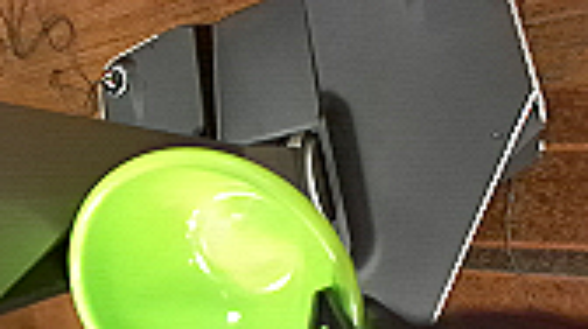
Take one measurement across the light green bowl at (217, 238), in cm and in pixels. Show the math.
True span ≈ 10.5 cm
Endpoints: (71, 238), (337, 238)
Span in the image = 337 - 71 = 266 px
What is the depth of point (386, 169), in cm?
37.1
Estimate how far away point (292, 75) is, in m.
0.471
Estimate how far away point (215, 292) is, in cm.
16.4
